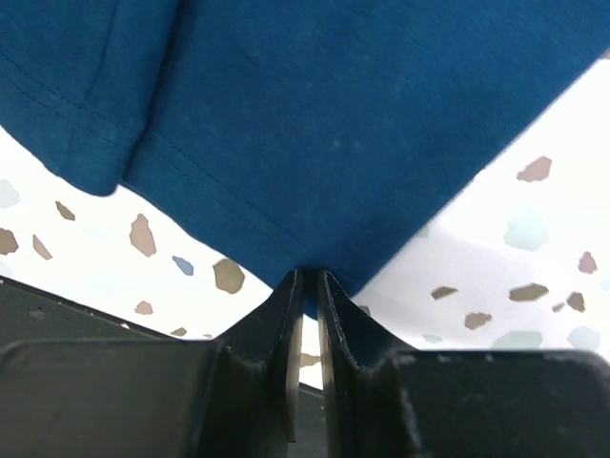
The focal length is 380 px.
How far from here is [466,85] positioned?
4.37 inches

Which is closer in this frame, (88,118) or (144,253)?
(88,118)

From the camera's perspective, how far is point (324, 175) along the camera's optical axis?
131 millimetres

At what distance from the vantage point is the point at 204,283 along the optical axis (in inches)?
6.65

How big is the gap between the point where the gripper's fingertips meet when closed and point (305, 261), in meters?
0.007

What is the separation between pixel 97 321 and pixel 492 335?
0.188 m

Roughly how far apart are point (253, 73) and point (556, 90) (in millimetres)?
91

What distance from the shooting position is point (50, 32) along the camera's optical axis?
0.384 feet

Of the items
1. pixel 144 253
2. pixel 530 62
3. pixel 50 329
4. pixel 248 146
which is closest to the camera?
pixel 530 62

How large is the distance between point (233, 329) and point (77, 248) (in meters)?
0.122

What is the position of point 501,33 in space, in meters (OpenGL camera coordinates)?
(0.053, 0.056, -0.104)

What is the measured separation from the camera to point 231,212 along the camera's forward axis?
0.143m

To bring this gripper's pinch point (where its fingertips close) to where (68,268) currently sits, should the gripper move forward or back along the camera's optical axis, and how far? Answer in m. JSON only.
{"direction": "forward", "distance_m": 0.027}

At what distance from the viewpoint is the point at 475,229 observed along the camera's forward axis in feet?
0.451

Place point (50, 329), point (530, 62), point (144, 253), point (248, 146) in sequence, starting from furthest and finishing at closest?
point (50, 329) → point (144, 253) → point (248, 146) → point (530, 62)

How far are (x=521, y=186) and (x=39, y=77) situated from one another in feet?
0.547

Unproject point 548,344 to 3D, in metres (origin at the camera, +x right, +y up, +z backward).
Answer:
(0.100, -0.047, -0.158)

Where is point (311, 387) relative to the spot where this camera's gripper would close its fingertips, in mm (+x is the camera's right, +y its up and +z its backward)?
(1, -60, -41)

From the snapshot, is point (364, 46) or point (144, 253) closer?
point (364, 46)

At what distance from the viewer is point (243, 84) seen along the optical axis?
4.72 inches

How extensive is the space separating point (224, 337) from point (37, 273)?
150mm

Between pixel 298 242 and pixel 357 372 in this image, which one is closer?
pixel 357 372

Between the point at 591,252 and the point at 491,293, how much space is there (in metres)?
0.037

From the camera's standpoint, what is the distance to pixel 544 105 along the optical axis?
0.112 m

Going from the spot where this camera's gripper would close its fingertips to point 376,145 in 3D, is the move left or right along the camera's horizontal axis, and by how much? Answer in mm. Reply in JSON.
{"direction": "right", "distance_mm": 22}

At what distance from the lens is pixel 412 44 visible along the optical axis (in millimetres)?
108

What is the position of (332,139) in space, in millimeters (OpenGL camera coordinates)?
(6, 31, -124)
